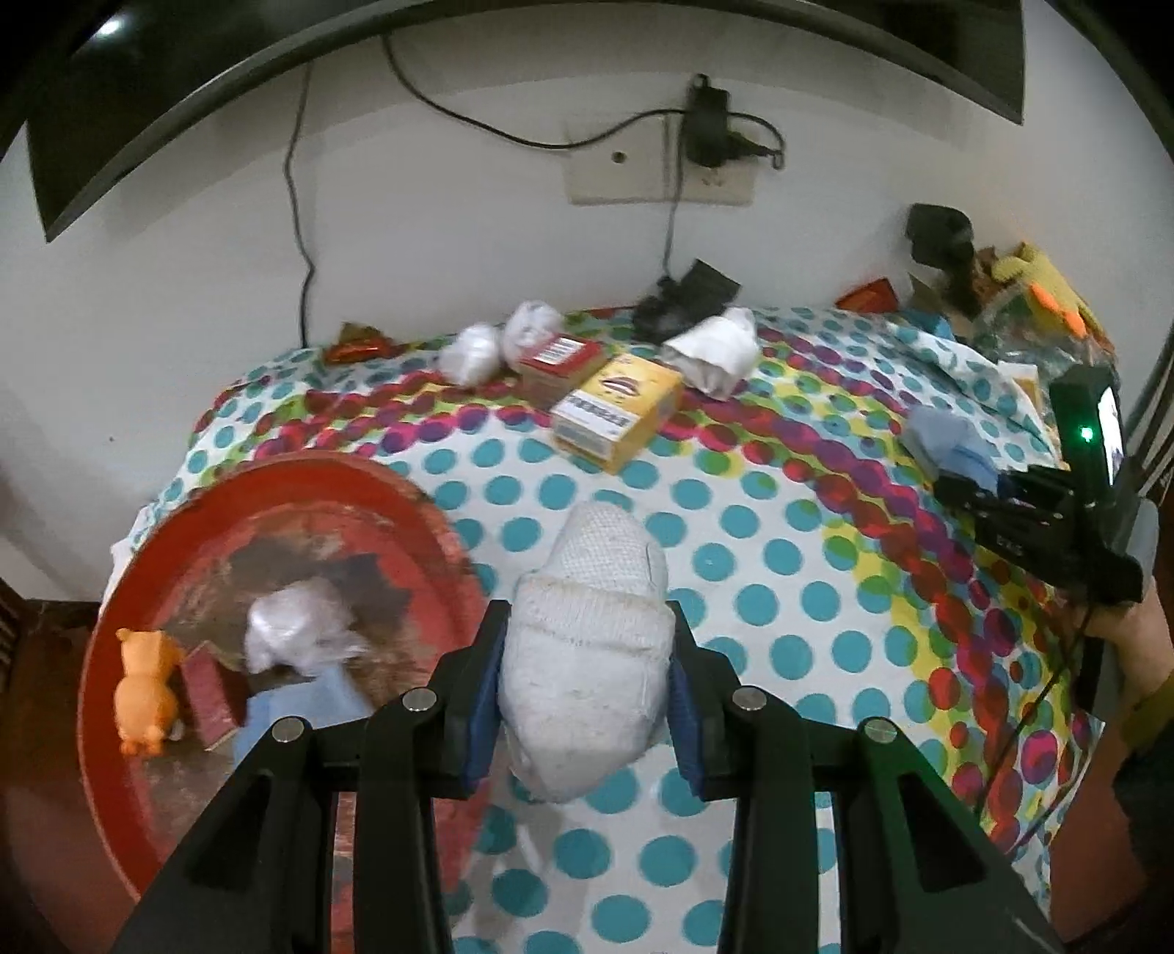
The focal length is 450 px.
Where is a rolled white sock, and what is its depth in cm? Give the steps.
Location: (588, 646)
Endpoints: (504, 644), (670, 662)
Size in the image = √((670 - 504)² + (662 - 644)²) = 167 px
True size ≈ 3.6 cm
Distance = focal length × true size / size in the image = 450 × 3.6 / 167 = 9.7 cm
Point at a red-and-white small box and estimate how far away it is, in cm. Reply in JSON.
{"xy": [563, 358], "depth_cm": 29.8}
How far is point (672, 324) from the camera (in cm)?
35.6
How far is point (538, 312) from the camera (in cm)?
33.8
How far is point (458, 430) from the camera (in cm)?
32.4
